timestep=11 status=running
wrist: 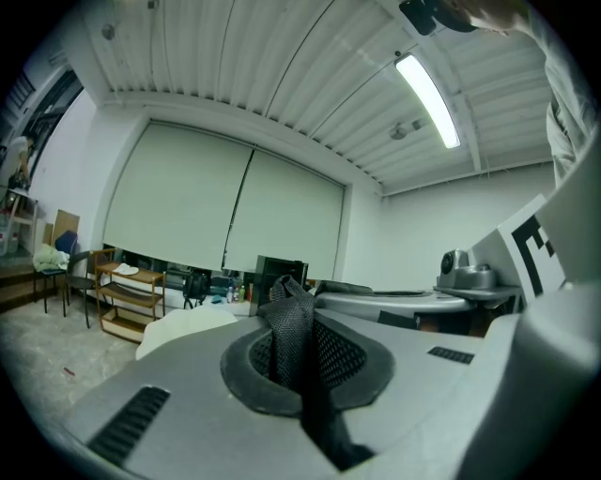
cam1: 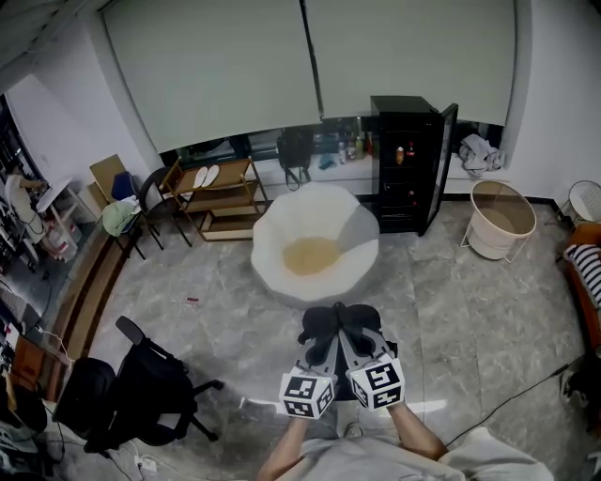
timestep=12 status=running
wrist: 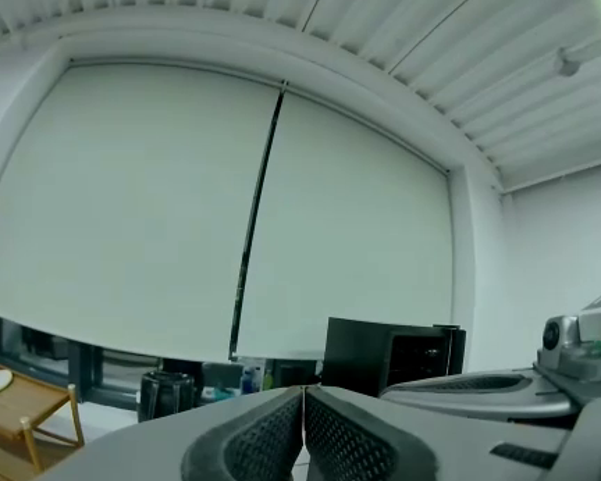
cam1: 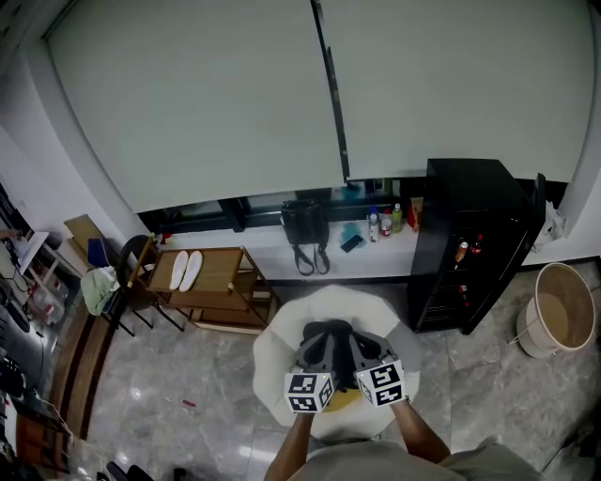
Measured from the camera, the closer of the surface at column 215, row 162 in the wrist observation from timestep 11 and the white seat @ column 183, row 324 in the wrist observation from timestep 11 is the white seat @ column 183, row 324 in the wrist observation from timestep 11.
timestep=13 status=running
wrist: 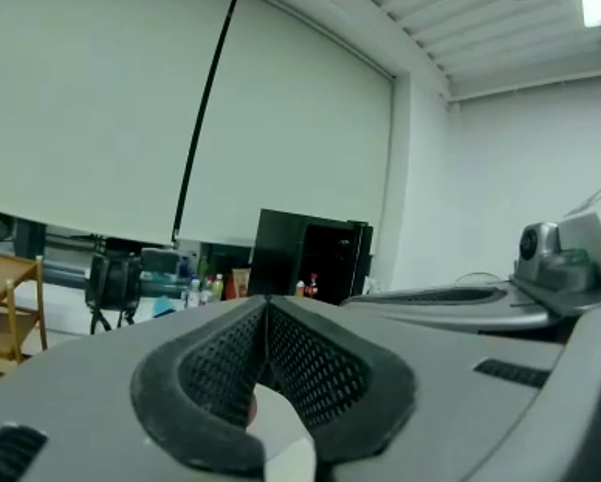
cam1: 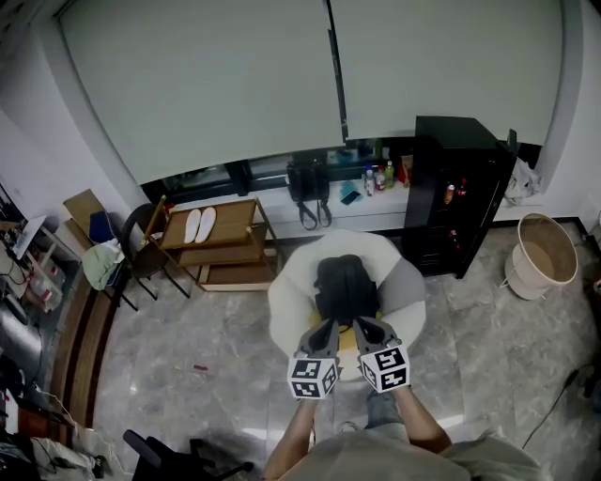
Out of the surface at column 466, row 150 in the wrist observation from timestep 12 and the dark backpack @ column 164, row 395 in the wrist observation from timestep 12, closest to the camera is the dark backpack @ column 164, row 395 in the wrist observation from timestep 12.
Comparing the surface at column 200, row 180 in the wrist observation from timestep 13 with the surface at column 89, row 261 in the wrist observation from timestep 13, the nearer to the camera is the surface at column 200, row 180 in the wrist observation from timestep 13.
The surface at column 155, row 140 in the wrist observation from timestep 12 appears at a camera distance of 0.96 meters.
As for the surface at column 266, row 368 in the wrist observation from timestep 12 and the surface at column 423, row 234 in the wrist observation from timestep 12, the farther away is the surface at column 423, row 234 in the wrist observation from timestep 12.
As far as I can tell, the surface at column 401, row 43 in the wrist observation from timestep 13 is 1.55 meters from the camera.
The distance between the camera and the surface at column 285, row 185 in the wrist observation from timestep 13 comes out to 1.44 meters.
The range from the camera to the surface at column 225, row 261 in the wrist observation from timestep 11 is 1.55 meters.
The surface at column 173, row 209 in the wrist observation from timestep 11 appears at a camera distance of 1.28 meters.
